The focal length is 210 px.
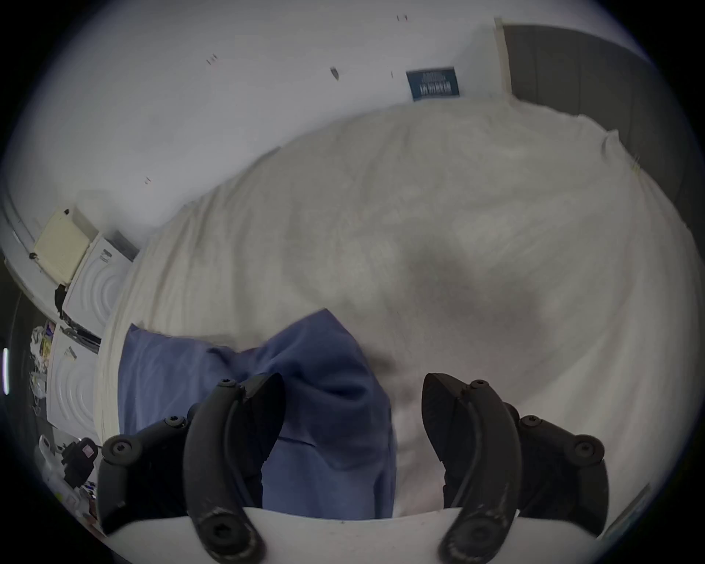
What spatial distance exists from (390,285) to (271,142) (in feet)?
2.49

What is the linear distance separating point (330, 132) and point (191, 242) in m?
0.45

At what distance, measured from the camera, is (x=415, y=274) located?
159mm

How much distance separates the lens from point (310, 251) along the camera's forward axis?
217mm

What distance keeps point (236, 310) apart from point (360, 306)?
0.480 feet

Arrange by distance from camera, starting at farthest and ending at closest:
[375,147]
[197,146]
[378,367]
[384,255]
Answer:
[197,146] > [375,147] > [384,255] > [378,367]

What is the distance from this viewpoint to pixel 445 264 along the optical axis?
0.15 meters

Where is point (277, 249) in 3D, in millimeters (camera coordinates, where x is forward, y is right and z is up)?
(241, -91, 39)

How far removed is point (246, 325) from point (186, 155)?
90.0 cm

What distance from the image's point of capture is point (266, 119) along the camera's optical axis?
54.4 centimetres

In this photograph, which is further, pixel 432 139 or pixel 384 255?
pixel 432 139

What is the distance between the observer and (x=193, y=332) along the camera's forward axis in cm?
22.2

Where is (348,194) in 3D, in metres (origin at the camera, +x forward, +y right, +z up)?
(0.252, -0.005, 0.113)

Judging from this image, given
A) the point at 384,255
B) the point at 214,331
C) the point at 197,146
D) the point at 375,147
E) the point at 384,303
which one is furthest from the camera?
the point at 197,146

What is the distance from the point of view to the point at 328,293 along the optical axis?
0.588 ft

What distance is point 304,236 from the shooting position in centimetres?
23.4

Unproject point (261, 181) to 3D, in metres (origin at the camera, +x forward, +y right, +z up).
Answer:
(0.414, -0.208, 0.229)

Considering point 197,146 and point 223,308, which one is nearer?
point 223,308

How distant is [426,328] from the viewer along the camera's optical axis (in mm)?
135

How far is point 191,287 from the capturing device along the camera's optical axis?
281 millimetres

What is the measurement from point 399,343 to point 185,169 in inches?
41.17

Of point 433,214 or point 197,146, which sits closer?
point 433,214

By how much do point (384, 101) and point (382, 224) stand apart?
0.64 m
